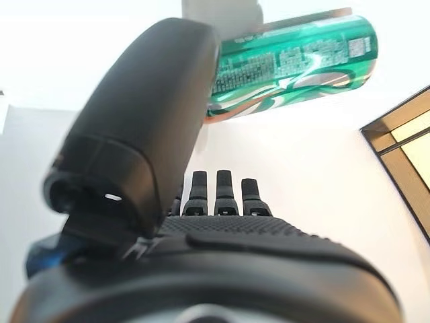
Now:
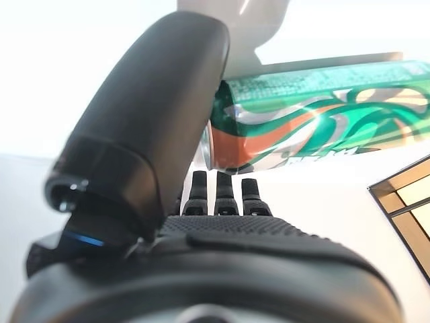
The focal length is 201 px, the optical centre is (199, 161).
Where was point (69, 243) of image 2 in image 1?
on the gripper
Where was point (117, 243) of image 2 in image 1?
on the gripper
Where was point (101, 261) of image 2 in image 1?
on the gripper
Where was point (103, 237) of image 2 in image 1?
on the gripper
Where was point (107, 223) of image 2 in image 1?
on the gripper
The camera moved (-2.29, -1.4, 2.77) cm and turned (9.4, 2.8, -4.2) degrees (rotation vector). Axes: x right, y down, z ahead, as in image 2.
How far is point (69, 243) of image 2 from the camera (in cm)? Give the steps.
In image 1: it moves with the camera, so can't triangulate
Depth by eye ≈ 5.1 cm
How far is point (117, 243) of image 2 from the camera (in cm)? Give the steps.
In image 1: it moves with the camera, so can't triangulate
Depth by eye ≈ 5.1 cm
